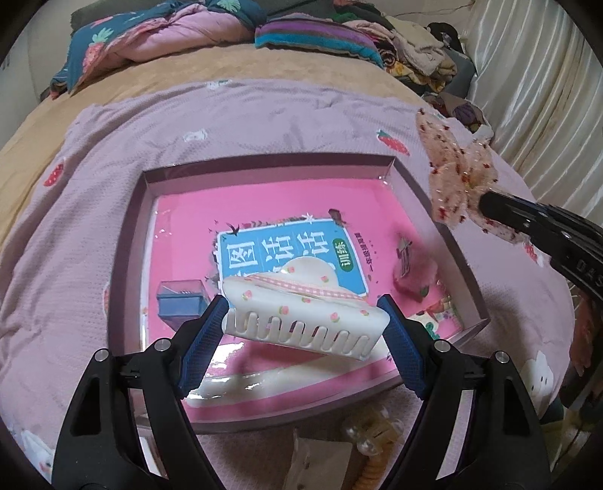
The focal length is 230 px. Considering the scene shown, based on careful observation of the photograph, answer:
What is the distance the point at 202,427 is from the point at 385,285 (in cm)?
18.7

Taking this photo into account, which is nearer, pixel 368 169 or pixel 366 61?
pixel 368 169

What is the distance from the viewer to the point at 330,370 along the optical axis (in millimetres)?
154

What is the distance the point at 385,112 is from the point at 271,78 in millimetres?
289

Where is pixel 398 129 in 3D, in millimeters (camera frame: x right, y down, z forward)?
(191, -215, 387)

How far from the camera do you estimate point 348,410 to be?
0.444 feet

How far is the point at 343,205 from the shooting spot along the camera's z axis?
0.828 ft

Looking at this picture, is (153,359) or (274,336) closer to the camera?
(153,359)

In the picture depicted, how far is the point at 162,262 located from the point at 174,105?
313 mm

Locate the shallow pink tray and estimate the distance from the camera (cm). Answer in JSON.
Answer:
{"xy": [128, 271], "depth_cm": 15.2}

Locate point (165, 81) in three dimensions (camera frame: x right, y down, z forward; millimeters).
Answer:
(-372, -437, 444)

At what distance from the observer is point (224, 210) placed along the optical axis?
223 millimetres

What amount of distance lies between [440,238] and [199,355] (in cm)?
24.3

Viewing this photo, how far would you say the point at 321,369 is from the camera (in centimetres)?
15.4

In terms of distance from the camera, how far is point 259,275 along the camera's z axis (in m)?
0.112

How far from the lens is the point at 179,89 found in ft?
1.145

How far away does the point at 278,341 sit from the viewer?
99mm

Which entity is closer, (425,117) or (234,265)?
(425,117)

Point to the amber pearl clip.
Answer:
(377, 434)
